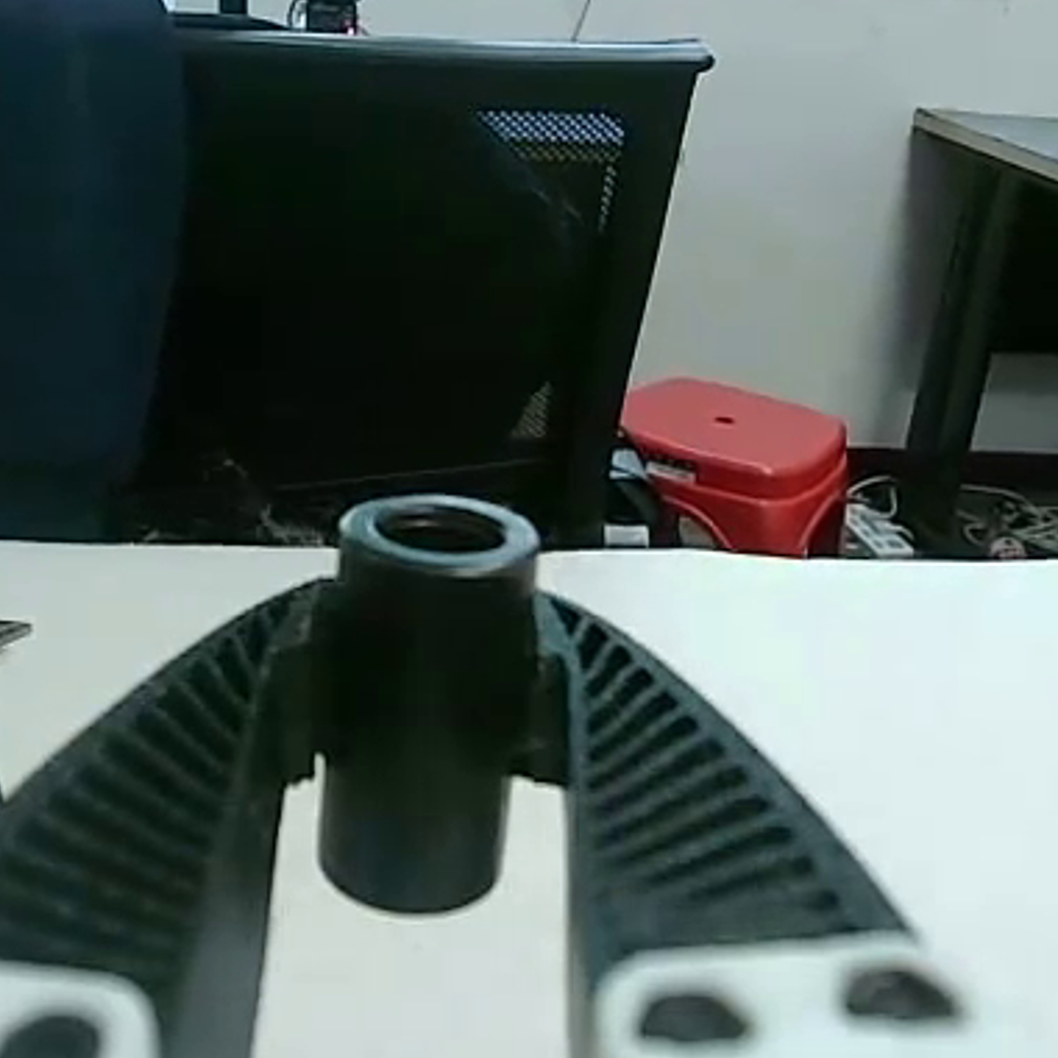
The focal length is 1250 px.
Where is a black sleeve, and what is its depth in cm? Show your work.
Position in the image: (438, 572)
Edge pixels: (322, 702), (531, 706)
Size in the image = sqrt((531 - 322)^2 + (706 - 702)^2) = 209 px
True size ≈ 2.1 cm
Depth = focal length * true size / size in the image = 1250 * 2.1 / 209 = 12.6 cm
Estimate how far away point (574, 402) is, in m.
0.857
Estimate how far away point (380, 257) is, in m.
0.733
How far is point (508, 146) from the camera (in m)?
0.714
